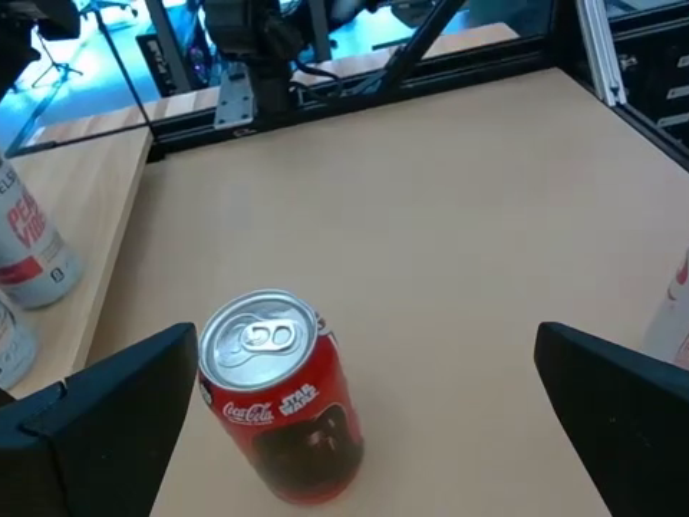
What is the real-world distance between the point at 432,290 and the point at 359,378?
0.327 feet

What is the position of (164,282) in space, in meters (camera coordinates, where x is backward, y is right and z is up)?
(-0.443, -0.175, -0.023)

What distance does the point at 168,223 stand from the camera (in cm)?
51.5

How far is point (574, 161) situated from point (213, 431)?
1.399 ft

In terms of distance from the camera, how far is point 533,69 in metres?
0.646

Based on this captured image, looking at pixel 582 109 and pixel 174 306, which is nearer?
pixel 174 306

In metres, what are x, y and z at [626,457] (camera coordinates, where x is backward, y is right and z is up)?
(-0.081, 0.049, -0.034)

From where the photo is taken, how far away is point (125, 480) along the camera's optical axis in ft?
0.247

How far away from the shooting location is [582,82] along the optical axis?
2.002 feet

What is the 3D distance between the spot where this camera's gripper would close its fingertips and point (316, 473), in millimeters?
159

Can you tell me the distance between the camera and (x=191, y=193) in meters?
0.554

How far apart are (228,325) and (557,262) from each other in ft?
0.944

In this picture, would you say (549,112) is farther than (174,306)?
Yes

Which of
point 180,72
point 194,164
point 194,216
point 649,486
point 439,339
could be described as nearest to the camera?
point 649,486

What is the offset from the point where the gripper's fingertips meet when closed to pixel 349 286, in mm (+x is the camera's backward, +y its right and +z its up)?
(-291, -1, -4)

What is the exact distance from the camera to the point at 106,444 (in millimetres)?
70

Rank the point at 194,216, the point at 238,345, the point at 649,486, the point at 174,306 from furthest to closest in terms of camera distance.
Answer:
the point at 194,216, the point at 174,306, the point at 238,345, the point at 649,486

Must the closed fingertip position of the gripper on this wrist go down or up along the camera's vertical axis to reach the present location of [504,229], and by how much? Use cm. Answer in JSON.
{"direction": "up", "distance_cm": 4.7}

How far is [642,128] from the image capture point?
50.7cm

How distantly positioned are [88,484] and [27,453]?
15 mm

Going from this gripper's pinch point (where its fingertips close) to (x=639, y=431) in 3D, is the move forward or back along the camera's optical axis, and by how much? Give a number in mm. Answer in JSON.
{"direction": "back", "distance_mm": 31}

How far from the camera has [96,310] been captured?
363 millimetres

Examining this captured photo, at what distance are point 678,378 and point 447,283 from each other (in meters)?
0.312

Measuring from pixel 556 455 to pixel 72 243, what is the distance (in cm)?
42.7

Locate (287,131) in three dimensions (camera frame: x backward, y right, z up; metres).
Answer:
(-0.637, -0.078, 0.174)

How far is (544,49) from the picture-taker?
638 millimetres

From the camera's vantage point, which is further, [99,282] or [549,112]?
[549,112]
